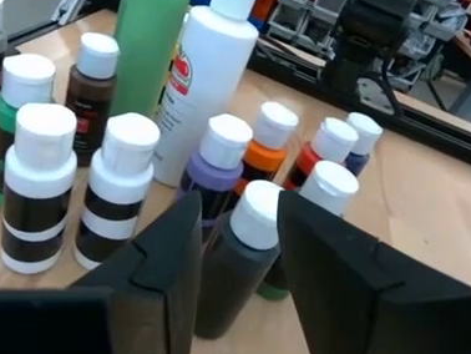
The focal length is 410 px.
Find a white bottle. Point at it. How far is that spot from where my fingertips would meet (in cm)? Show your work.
Where the fingertips would meet: pixel (239, 207), depth ≈ 10.9 cm
White bottle: pixel (203, 69), depth ≈ 27.2 cm
Ahead = object depth − fingertip depth = 27.2 − 10.9 = 16.3 cm
Right of the fingertips ≈ -0.8 cm
Down from the fingertips ≈ -6.5 cm
Total distance = √(ahead² + right² + down²) = √(16.3² + (-0.8)² + (-6.5)²) = 17.6 cm
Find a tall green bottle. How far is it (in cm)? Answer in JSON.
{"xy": [151, 18], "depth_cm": 29.3}
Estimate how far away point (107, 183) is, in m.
0.208
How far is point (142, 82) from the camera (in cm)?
32.3
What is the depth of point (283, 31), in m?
2.188
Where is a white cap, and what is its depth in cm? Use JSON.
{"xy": [258, 215], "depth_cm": 18.9}
